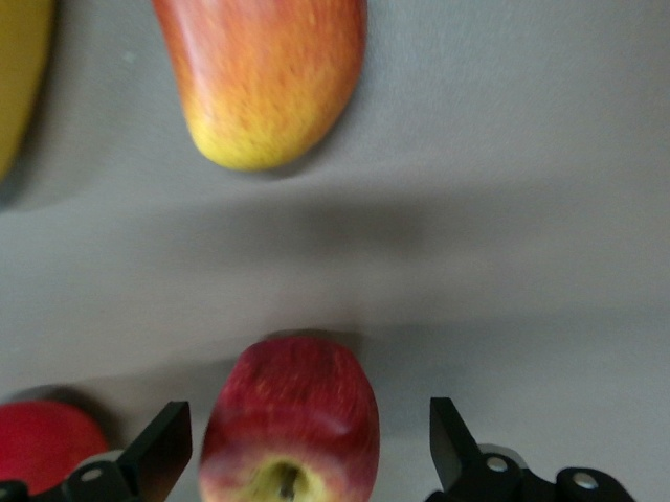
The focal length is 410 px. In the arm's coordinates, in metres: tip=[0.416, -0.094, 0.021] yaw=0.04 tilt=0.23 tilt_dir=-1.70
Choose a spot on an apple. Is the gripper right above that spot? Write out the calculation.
Apple: pixel (291, 436)
Where the gripper would land: (312, 408)
Offset right in the image ≈ -0.004 m
Offset up in the image ≈ 0.012 m (as if seen from straight overhead; perspective puts the point's pixel below the landing spot)
Image right, in the arm's axes = (cos(yaw), sin(yaw)) = (cos(0.04), sin(0.04)) = (0.999, 0.040)
Image up, in the arm's axes = (-sin(yaw), cos(yaw)) = (-0.040, 0.999)
Move = offset right · image right + offset up · image up = -0.004 · (0.999, 0.040) + 0.012 · (-0.040, 0.999) = (-0.004, 0.012) m
Target = tip + move = (0.416, -0.094) + (-0.004, 0.012) = (0.412, -0.082) m
Length of the move = √((-0.004)² + 0.012²) = 0.013 m
Lined up (within 0.02 m)? 0.013 < 0.02, so yes
